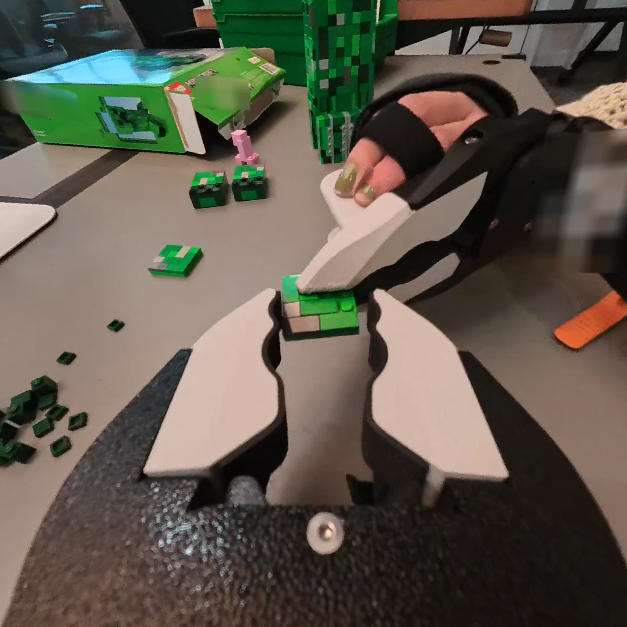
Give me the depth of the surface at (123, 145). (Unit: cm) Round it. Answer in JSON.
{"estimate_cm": 44}

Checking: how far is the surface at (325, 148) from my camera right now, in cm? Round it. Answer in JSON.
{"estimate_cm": 37}

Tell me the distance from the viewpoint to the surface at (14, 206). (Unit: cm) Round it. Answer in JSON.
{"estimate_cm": 35}

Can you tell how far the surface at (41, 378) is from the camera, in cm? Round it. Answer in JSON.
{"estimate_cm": 19}

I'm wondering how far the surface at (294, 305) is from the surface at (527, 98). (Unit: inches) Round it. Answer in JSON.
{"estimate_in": 23}

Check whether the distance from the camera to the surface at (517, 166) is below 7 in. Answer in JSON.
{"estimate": true}

